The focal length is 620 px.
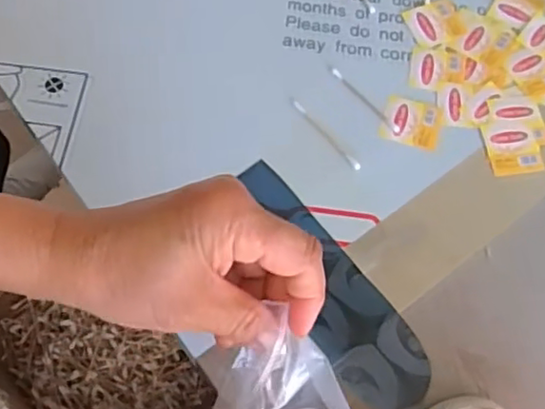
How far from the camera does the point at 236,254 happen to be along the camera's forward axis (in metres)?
0.257

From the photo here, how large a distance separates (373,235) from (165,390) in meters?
0.435

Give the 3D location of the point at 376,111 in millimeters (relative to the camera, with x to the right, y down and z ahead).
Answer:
(80, -71, 480)

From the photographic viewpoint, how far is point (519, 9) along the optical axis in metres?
0.525

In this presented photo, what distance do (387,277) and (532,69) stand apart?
0.708ft

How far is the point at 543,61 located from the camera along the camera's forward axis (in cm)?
50.6

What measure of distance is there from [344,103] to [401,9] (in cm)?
10.4

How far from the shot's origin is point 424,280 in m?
0.428

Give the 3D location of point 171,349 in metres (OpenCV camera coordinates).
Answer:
(-0.130, 0.187, 0.797)

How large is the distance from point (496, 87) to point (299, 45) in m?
0.158

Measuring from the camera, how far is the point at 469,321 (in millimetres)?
896

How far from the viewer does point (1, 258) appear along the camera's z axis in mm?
250

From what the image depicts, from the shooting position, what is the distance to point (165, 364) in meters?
0.781

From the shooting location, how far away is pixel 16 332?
2.676ft

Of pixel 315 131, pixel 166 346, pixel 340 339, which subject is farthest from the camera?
pixel 166 346

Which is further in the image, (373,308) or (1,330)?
(1,330)

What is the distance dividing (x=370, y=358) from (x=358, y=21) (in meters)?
0.273

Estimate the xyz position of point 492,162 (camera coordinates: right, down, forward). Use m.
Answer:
(0.164, -0.032, 0.469)

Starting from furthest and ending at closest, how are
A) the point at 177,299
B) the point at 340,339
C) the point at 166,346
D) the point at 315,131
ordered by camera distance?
1. the point at 166,346
2. the point at 315,131
3. the point at 340,339
4. the point at 177,299

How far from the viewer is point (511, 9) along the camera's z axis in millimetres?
524

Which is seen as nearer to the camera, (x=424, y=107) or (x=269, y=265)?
(x=269, y=265)

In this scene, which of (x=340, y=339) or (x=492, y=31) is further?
(x=492, y=31)

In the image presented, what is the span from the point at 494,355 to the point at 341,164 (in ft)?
1.823
